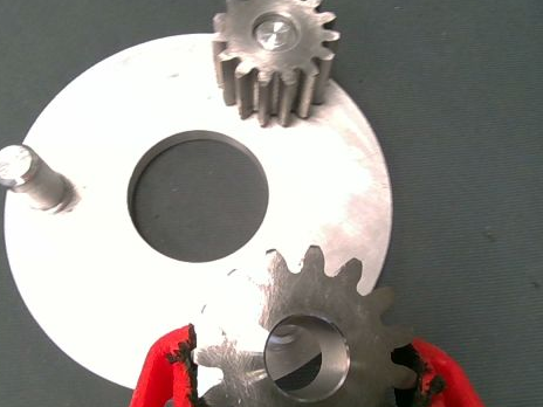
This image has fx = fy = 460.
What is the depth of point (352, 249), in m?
0.15
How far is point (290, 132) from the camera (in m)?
0.16
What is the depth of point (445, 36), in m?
0.18
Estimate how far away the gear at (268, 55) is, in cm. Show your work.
Actual size ≈ 3.7 cm
Edges: (214, 55), (334, 55)
Size in pixels = 334 - 214 = 120 px
Distance from the camera = focal length · actual size / size in pixels = 460 · 3.7 / 120 = 14.2 cm
